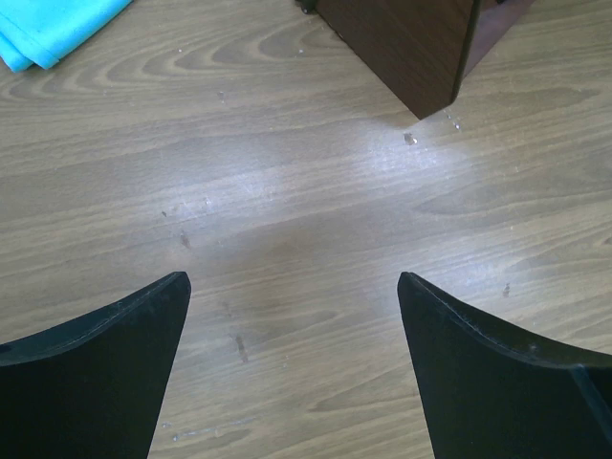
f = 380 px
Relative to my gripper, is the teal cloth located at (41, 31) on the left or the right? From what I can see, left.
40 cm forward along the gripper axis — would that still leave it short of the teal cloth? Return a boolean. False
